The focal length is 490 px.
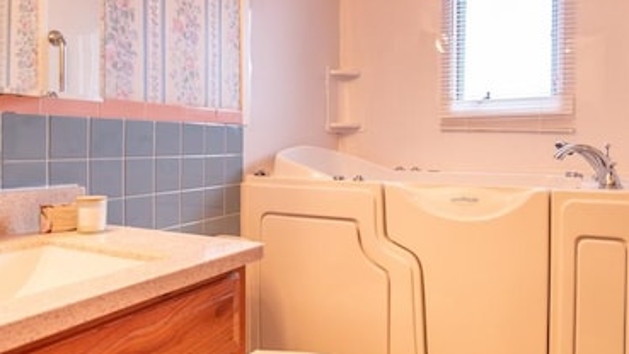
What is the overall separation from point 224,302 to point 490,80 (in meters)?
2.06

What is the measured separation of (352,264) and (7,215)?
3.52 feet

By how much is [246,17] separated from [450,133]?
1.28 m

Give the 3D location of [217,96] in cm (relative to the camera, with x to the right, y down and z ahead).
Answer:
(-37, -31, 189)

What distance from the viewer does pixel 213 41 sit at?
187 cm

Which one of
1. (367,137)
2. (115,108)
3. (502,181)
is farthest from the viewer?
(367,137)

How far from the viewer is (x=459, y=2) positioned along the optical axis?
260 centimetres

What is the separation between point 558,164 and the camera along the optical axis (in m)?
2.42

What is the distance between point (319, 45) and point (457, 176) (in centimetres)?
102

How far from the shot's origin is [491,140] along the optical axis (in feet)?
8.42

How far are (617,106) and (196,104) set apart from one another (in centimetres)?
194

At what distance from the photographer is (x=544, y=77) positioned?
244 centimetres

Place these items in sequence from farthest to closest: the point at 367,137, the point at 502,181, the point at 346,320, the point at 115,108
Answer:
the point at 367,137, the point at 502,181, the point at 346,320, the point at 115,108

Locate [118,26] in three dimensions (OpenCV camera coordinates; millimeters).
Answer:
(-581, -451, 1480)

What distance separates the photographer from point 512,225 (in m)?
1.56

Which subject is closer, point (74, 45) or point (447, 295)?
point (74, 45)

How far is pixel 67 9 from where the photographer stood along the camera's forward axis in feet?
4.29

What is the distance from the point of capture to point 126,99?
4.96ft

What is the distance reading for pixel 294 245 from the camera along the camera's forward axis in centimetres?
190

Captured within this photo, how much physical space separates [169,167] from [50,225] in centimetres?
49

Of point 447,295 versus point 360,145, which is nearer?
point 447,295

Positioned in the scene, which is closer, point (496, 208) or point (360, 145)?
point (496, 208)

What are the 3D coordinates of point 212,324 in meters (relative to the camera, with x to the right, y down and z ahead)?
(-0.19, 0.28, 0.97)
